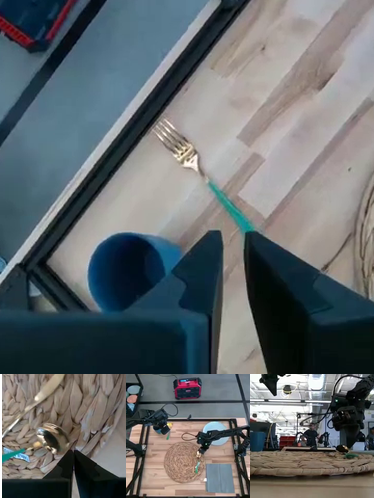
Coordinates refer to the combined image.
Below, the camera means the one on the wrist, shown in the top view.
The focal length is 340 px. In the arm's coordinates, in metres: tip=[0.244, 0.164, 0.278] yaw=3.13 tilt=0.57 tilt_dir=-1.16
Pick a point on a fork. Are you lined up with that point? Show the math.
Fork: at (205, 182)
Where the gripper would land: (280, 247)
Gap right in the image ~ -0.086 m
Gap up in the image ~ 0.077 m
Image right, in the arm's axes = (cos(yaw), sin(yaw)) = (cos(3.13), sin(3.13)) = (-1.000, 0.012)
Image up, in the arm's axes = (-sin(yaw), cos(yaw)) = (-0.012, -1.000)
Move = gap right * image right + gap up * image up = -0.086 * (-1.000, 0.012) + 0.077 * (-0.012, -1.000) = (0.085, -0.078) m
New position = tip + move = (0.244, 0.164) + (0.085, -0.078) = (0.329, 0.086) m
Length of the move = sqrt(0.085**2 + (-0.078)**2) = 0.115 m
Lined up (within 0.02 m)? 0.115 >= 0.02, so no
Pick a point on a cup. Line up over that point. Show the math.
Cup: at (127, 269)
Where the gripper would land: (280, 247)
Gap right in the image ~ -0.158 m
Gap up in the image ~ -0.024 m
Image right, in the arm's axes = (cos(yaw), sin(yaw)) = (cos(3.13), sin(3.13)) = (-1.000, 0.012)
Image up, in the arm's axes = (-sin(yaw), cos(yaw)) = (-0.012, -1.000)
Move = gap right * image right + gap up * image up = -0.158 * (-1.000, 0.012) + (-0.024) * (-0.012, -1.000) = (0.158, 0.022) m
New position = tip + move = (0.244, 0.164) + (0.158, 0.022) = (0.402, 0.186) m
Length of the move = sqrt(0.158**2 + 0.022**2) = 0.160 m
Lined up to begin with (within 0.02 m)? 0.160 >= 0.02, so no
